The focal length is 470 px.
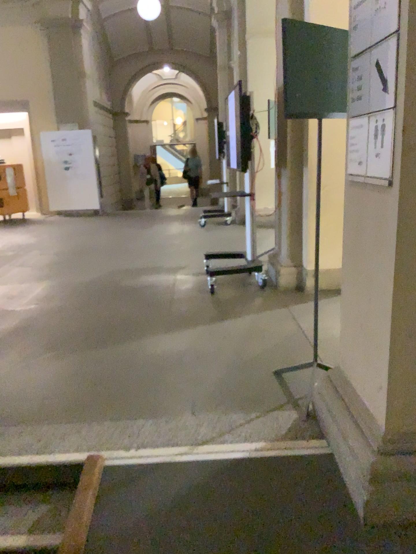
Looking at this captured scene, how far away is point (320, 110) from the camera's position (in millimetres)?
2117

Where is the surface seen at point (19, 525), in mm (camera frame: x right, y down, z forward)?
(-746, 1016, 1855)

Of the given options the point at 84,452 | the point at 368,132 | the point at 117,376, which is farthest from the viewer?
the point at 117,376

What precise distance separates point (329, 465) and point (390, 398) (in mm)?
535

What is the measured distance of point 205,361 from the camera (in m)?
2.95

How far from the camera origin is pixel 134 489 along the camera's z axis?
1.86 meters

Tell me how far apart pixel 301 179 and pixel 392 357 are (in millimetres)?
2852

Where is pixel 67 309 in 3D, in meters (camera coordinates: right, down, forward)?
(-1.22, 0.34, 4.07)

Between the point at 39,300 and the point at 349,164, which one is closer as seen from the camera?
the point at 349,164

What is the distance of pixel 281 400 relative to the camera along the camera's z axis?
2.45 metres

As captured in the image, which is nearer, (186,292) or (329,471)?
(329,471)

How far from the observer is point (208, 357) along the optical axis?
302 centimetres

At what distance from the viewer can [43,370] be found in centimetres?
295

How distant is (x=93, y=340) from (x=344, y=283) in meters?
2.00

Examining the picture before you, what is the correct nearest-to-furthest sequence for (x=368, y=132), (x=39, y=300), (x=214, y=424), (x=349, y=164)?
(x=368, y=132) < (x=349, y=164) < (x=214, y=424) < (x=39, y=300)

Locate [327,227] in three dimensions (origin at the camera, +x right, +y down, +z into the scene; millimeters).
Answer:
(1002, -365, 3889)

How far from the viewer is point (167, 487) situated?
1857 mm

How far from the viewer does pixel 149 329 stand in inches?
140

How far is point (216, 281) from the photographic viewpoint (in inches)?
183

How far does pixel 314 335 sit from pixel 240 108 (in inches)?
87.7

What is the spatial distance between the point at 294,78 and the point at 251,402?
1.60 meters

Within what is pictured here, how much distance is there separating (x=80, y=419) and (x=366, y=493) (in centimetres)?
139
